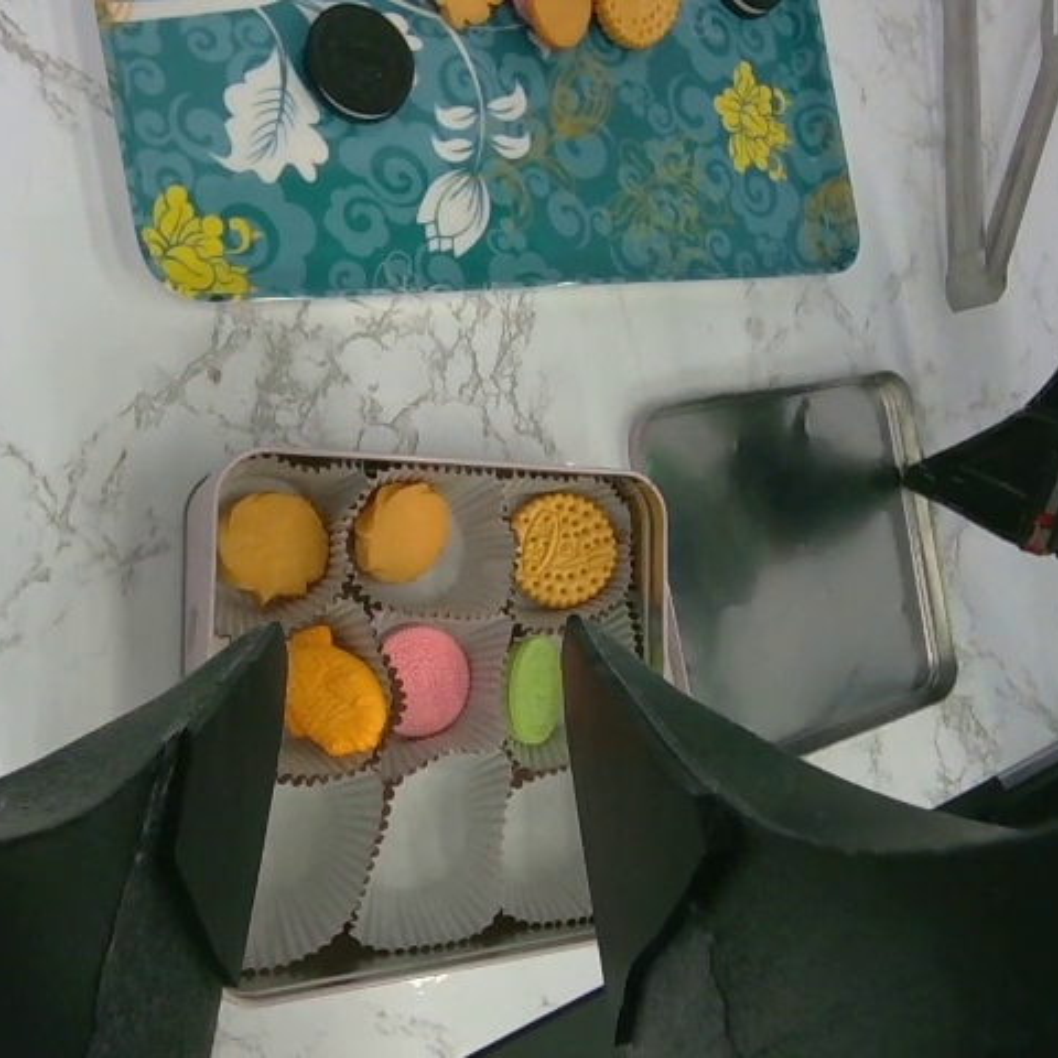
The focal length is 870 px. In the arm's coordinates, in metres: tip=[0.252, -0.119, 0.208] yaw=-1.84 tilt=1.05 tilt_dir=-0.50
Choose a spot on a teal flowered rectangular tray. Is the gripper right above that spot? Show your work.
Teal flowered rectangular tray: at (684, 159)
Where the gripper would land: (229, 642)
Gap right in the image ≈ 0.218 m
Gap up in the image ≈ 0.242 m
Image right, in the arm's axes = (cos(yaw), sin(yaw)) = (cos(-1.84), sin(-1.84)) = (-0.266, -0.964)
Image up, in the arm's axes = (-sin(yaw), cos(yaw)) = (0.964, -0.266)
Move = gap right × image right + gap up × image up = 0.218 × (-0.266, -0.964) + 0.242 × (0.964, -0.266) = (0.175, -0.275) m
Goal = tip + move = (0.252, -0.119) + (0.175, -0.275) = (0.427, -0.394) m
Distance to move = √(0.175² + (-0.275)²) = 0.326 m
Lined up (within 0.02 m)? 0.326 ≥ 0.02, so no
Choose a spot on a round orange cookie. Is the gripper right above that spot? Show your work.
Round orange cookie: at (565, 538)
Where the gripper would land: (229, 642)
Gap right in the image ≈ 0.134 m
Gap up in the image ≈ 0.043 m
Image right, in the arm's axes = (cos(yaw), sin(yaw)) = (cos(-1.84), sin(-1.84)) = (-0.266, -0.964)
Image up, in the arm's axes = (-sin(yaw), cos(yaw)) = (0.964, -0.266)
Move = gap right × image right + gap up × image up = 0.134 × (-0.266, -0.964) + 0.043 × (0.964, -0.266) = (0.006, -0.141) m
Goal = tip + move = (0.252, -0.119) + (0.006, -0.141) = (0.258, -0.260) m
Distance to move = √(0.006² + (-0.141)²) = 0.141 m
Lined up (within 0.02 m)? 0.141 ≥ 0.02, so no
